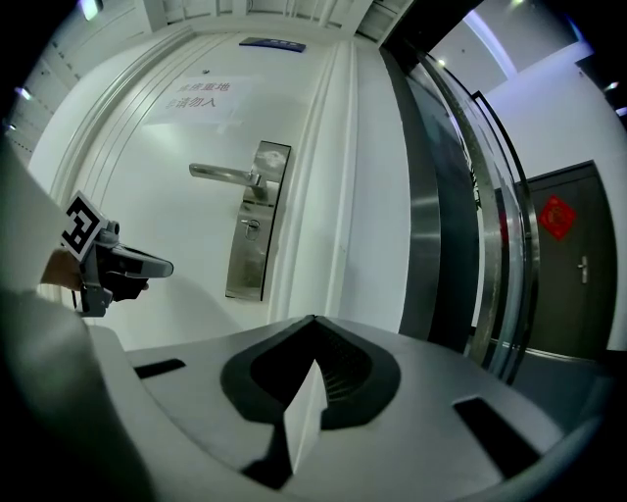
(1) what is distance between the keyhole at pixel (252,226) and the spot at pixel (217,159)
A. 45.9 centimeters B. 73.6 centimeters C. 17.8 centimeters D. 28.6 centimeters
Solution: C
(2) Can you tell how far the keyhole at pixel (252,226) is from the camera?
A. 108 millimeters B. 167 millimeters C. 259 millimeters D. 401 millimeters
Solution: C
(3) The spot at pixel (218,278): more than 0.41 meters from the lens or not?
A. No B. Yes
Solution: A
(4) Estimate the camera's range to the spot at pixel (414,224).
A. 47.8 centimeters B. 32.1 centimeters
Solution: B
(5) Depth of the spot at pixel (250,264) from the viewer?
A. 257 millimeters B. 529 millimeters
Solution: A
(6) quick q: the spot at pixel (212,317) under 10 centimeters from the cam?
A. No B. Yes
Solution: A
